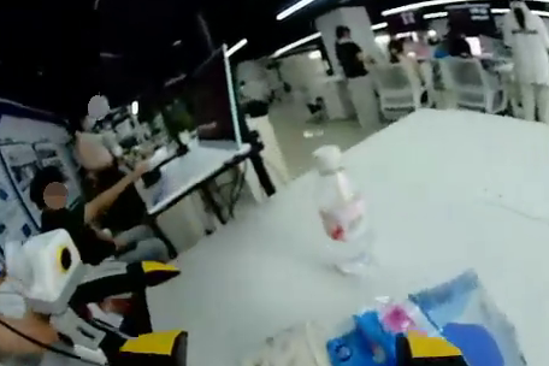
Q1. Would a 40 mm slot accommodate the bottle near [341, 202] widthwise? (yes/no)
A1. No

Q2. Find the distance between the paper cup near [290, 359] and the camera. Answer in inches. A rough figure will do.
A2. 8 in

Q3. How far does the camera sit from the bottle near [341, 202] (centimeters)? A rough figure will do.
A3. 29 cm

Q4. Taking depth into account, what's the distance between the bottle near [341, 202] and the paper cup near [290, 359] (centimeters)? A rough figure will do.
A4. 18 cm

